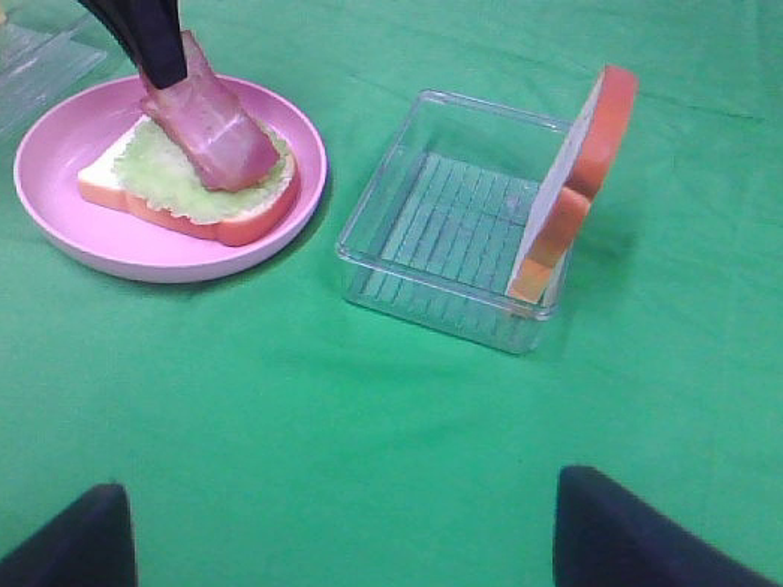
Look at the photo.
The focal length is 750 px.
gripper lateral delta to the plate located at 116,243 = 134 millimeters to the left.
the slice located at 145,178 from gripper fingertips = 416 millimeters.
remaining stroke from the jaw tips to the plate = 379 millimeters.
